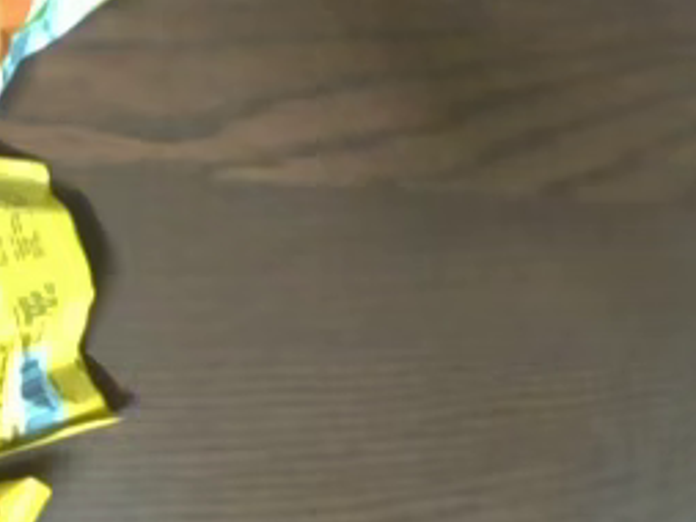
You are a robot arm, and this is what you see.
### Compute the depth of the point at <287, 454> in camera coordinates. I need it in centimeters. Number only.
35.4

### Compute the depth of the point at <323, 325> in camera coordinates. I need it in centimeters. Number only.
36.4

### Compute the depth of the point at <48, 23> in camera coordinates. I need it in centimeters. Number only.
33.7

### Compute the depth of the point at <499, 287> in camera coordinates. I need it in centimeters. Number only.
38.7

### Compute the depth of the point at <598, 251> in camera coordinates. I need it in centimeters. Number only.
40.2

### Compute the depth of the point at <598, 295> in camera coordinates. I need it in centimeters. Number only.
39.9

